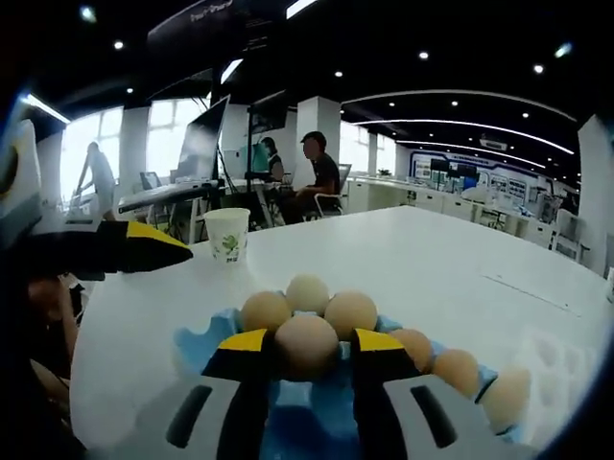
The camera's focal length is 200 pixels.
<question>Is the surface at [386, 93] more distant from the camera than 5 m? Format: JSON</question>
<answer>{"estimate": false}</answer>
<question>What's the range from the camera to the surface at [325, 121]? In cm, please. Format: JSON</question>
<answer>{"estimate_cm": 394.4}</answer>
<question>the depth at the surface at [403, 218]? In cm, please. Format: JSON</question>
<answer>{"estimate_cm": 65.5}</answer>
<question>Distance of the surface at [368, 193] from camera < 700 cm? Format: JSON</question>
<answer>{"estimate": true}</answer>
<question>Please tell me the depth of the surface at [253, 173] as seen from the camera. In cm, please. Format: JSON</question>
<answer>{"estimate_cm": 157.0}</answer>
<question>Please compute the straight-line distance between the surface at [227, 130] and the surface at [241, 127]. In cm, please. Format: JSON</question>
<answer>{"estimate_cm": 34.5}</answer>
